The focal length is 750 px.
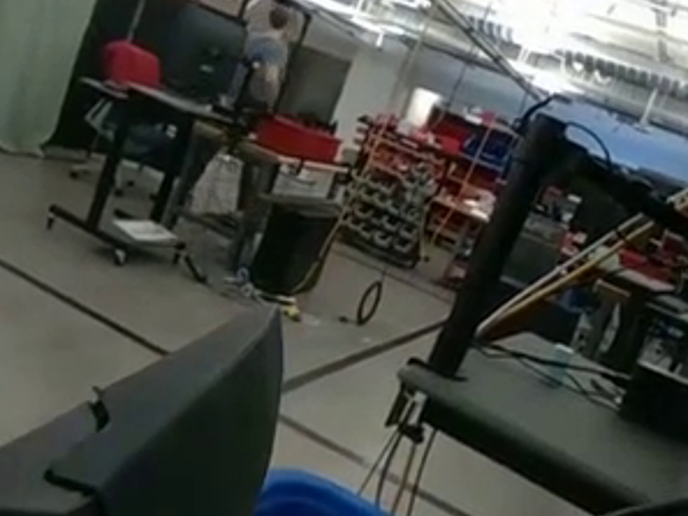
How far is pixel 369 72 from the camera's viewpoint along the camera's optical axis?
18.008 feet

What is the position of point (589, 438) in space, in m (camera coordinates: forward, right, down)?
(1.006, 0.335, 0.245)

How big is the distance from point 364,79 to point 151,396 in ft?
18.387

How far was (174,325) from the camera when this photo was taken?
12.109 feet

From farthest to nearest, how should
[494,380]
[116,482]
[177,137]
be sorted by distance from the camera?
[177,137] > [494,380] > [116,482]

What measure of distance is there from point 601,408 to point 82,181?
16.084ft

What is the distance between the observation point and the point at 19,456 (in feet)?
0.219

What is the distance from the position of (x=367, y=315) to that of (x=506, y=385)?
360.8 cm

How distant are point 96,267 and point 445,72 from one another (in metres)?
2.732

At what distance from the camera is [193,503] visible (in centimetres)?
7.7

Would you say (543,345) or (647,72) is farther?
(647,72)

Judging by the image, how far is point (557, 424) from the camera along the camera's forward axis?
1016 mm

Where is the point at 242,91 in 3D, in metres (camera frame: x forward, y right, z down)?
(4.735, -0.627, -1.049)

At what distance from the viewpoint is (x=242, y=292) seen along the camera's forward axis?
442.5 centimetres

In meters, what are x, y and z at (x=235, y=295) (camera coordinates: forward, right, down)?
(4.369, -0.602, 0.203)

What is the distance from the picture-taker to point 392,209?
5.461 meters

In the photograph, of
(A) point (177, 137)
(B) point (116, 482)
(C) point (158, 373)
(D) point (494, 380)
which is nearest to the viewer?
(B) point (116, 482)

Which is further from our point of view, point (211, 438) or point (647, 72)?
point (647, 72)

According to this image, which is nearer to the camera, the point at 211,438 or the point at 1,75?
the point at 211,438

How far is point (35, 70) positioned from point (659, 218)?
16.823 feet

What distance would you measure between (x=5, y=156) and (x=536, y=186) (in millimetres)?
5360

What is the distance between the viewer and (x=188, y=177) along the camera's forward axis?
473.9cm

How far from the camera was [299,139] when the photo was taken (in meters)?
4.883
